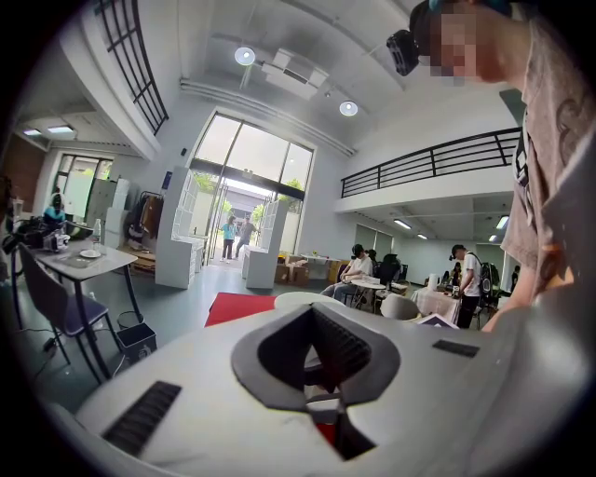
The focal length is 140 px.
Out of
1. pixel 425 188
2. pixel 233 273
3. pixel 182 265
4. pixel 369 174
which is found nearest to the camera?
pixel 182 265

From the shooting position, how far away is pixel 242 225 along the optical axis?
3823 mm

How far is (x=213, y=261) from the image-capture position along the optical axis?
135.57 inches

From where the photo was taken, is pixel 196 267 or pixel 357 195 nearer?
pixel 196 267

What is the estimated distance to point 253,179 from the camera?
3.73 meters

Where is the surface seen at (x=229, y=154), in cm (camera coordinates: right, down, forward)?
(-209.9, -232.4, 336.4)

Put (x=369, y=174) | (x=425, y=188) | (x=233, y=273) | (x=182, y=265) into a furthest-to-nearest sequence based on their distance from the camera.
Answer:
1. (x=369, y=174)
2. (x=233, y=273)
3. (x=425, y=188)
4. (x=182, y=265)

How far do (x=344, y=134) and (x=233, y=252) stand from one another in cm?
574.2

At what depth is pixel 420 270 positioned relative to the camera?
220.36 inches

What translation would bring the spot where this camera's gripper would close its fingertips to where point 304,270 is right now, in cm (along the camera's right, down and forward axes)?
(-0.7, 79.2, 329.7)

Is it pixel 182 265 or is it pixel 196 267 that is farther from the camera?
pixel 196 267

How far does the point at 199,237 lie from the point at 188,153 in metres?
2.12

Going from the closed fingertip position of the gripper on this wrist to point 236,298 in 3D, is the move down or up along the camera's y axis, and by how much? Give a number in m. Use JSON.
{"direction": "down", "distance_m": 0.244}

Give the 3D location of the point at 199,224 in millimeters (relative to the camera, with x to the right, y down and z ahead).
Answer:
(-2731, -301, 3188)

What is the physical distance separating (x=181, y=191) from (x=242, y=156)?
7.679ft

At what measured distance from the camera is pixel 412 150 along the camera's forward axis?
2699 millimetres

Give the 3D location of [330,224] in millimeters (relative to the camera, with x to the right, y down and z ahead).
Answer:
(892, -425, 4740)

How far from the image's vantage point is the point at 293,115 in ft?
11.69

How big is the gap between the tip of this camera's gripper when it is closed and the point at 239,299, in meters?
0.63

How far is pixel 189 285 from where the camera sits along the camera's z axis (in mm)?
1900

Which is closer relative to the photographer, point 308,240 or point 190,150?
point 190,150

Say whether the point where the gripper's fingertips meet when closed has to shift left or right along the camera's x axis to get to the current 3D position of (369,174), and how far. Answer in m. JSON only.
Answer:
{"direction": "right", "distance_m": 1.990}

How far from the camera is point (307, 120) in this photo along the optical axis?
12.500ft

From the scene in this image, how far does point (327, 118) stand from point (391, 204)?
389.7 centimetres

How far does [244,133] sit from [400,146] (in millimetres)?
4498

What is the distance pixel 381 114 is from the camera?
343.1 cm

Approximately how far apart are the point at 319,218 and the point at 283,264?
1.93 meters
